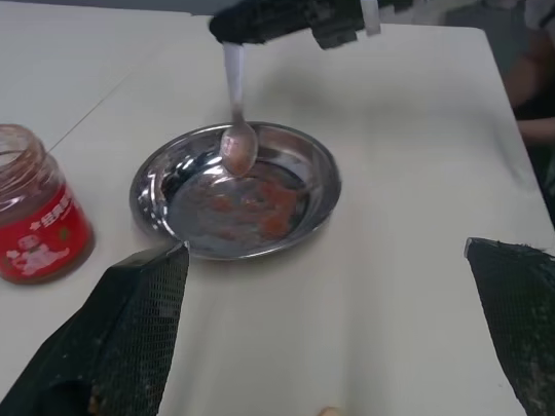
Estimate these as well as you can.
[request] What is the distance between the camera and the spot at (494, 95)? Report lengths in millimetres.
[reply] The camera depth at the spot at (494, 95) is 393 millimeters.
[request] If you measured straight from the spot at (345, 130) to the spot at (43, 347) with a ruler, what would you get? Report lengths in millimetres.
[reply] The real-world distance between the spot at (345, 130) and the spot at (43, 347) is approximately 315 millimeters.
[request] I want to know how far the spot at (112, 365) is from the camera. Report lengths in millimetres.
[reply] Along the camera's viewing axis, the spot at (112, 365) is 62 millimeters out.
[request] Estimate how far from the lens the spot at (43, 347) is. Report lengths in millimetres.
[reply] The distance between the lens and the spot at (43, 347) is 62 millimeters.
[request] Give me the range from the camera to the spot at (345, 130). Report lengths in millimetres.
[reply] The distance between the lens and the spot at (345, 130) is 350 millimeters.
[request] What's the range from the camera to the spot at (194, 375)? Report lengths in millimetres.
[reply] The spot at (194, 375) has a depth from the camera of 200 millimeters.
